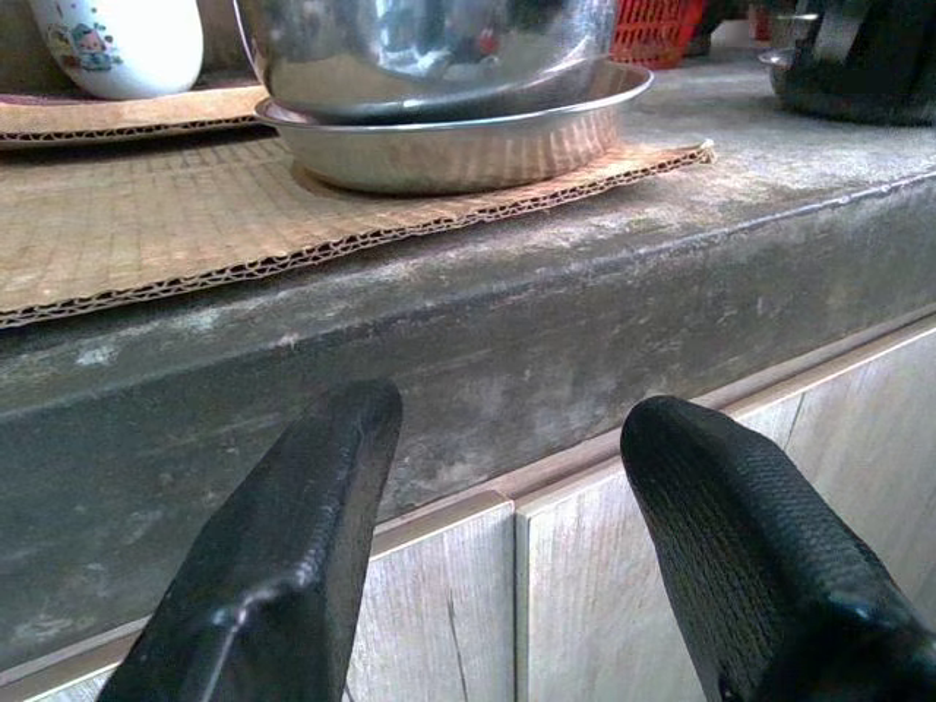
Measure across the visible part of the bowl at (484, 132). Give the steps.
True size ≈ 12.5 cm
Edge pixels: (293, 153), (622, 117)
Size in pixels = √((622 − 293)² + (153 − 117)²) = 331 px
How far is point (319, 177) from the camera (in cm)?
23.7
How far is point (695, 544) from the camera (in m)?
0.076
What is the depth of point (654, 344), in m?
0.210
